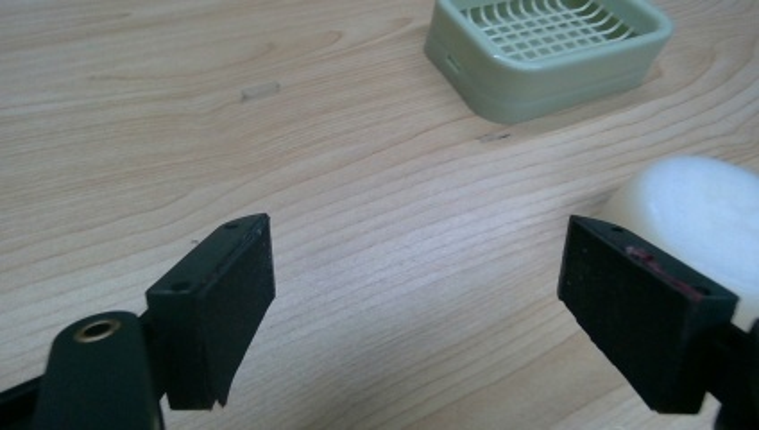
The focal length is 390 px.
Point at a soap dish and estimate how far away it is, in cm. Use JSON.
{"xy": [591, 36], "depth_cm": 23.3}
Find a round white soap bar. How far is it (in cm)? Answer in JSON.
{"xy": [686, 205], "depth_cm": 13.7}
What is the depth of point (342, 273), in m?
0.153
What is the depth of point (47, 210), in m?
0.159
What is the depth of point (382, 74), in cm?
22.3
